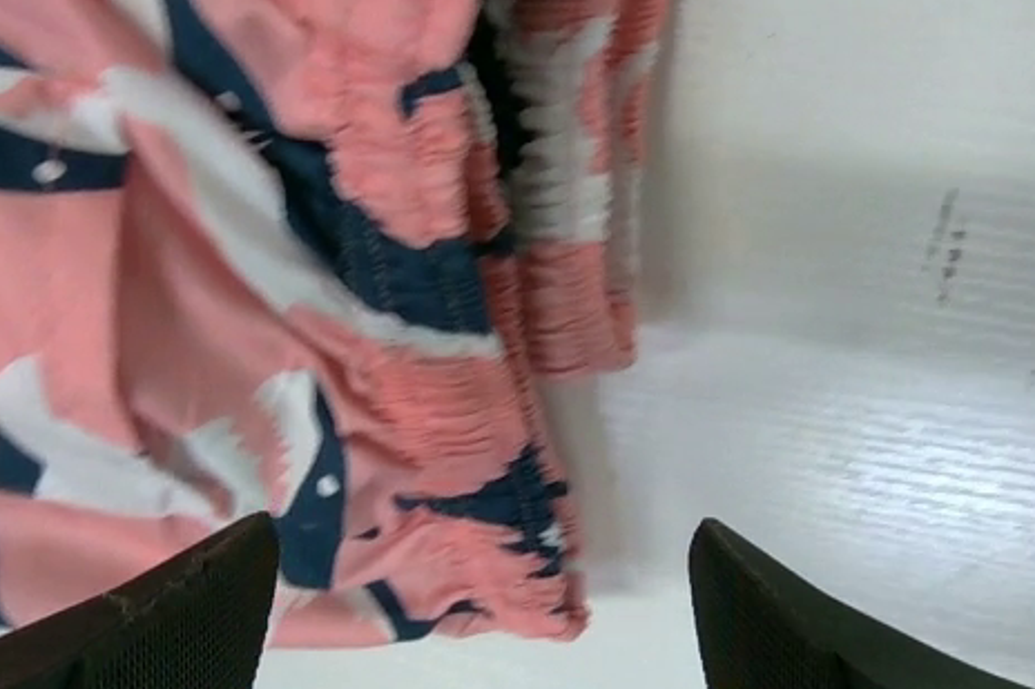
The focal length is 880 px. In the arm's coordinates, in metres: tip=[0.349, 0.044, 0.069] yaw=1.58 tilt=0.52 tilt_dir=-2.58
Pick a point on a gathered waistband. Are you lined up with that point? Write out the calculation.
Gathered waistband: pixel (543, 275)
Where the gripper would land: (549, 428)
Gap right in the image ≈ -0.001 m
Gap up in the image ≈ 0.035 m
Image right, in the arm's axes = (cos(yaw), sin(yaw)) = (cos(1.58), sin(1.58)) = (-0.009, 1.000)
Image up, in the arm's axes = (-sin(yaw), cos(yaw)) = (-1.000, -0.009)
Move = gap right × image right + gap up × image up = -0.001 × (-0.009, 1.000) + 0.035 × (-1.000, -0.009) = (-0.035, -0.001) m
Goal = tip + move = (0.349, 0.044) + (-0.035, -0.001) = (0.314, 0.043) m
Distance to move = √((-0.035)² + (-0.001)²) = 0.035 m
Lined up (within 0.02 m)? 0.035 ≥ 0.02, so no
